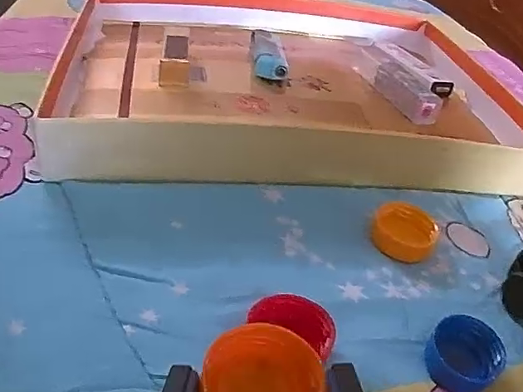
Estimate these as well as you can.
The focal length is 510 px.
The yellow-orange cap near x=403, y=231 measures 3.1 centimetres across.
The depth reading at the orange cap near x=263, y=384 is 12.0 centimetres.
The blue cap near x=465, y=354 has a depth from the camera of 18.2 centimetres.
